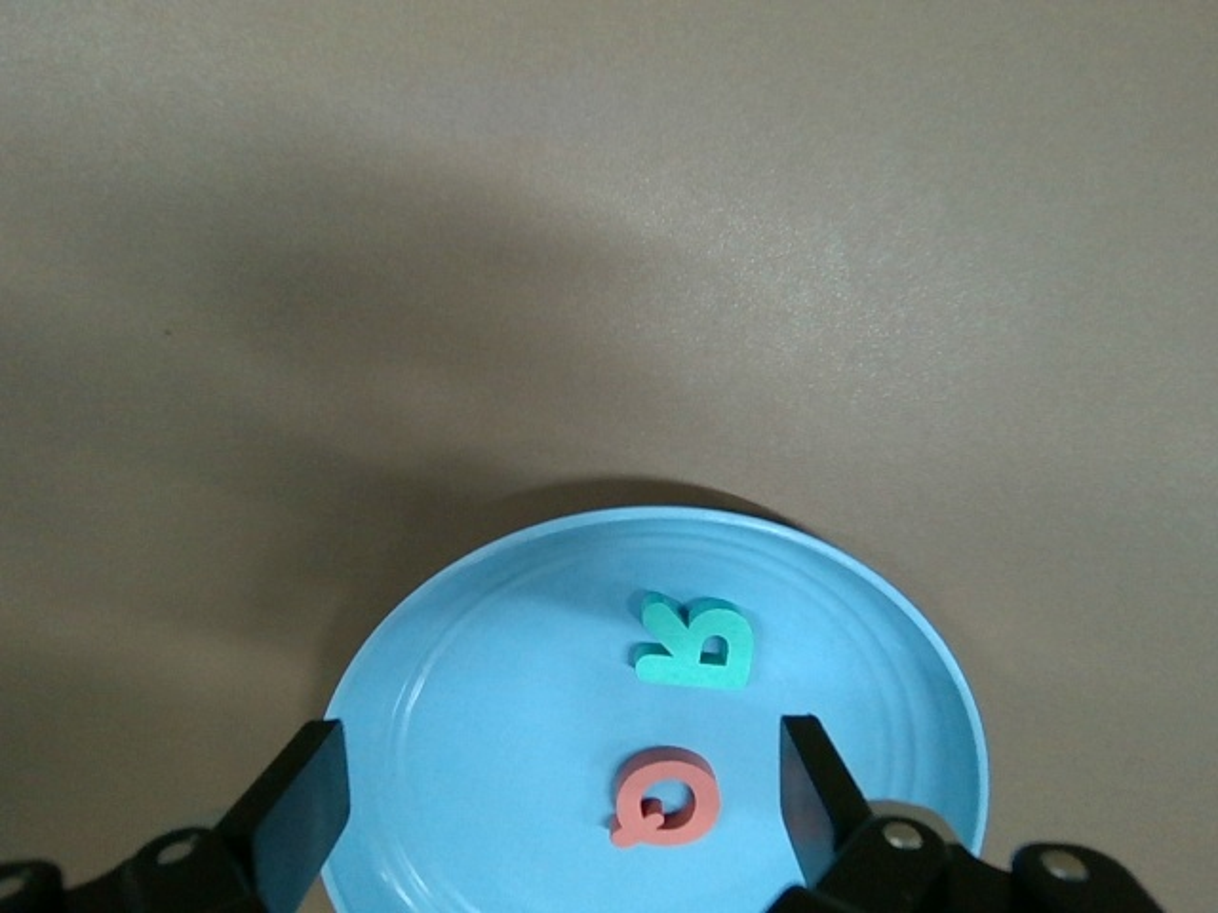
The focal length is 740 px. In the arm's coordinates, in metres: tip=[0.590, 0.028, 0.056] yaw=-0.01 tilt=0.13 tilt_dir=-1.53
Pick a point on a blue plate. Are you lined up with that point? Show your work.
Blue plate: at (491, 704)
Going straight down, the gripper lands at: (573, 620)
Error right in the image ≈ -0.025 m
Error up in the image ≈ -0.028 m
Image right, in the arm's axes = (cos(yaw), sin(yaw)) = (cos(-0.01), sin(-0.01)) = (1.000, -0.010)
Image up, in the arm's axes = (-sin(yaw), cos(yaw)) = (0.010, 1.000)
Move = error right × image right + error up × image up = -0.025 × (1.000, -0.010) + (-0.028) × (0.010, 1.000) = (-0.025, -0.028) m
New position = tip + move = (0.590, 0.028) + (-0.025, -0.028) = (0.565, 0.000) m
Distance to move = √((-0.025)² + (-0.028)²) = 0.038 m
Lined up (within 0.02 m)? 0.038 ≥ 0.02, so no
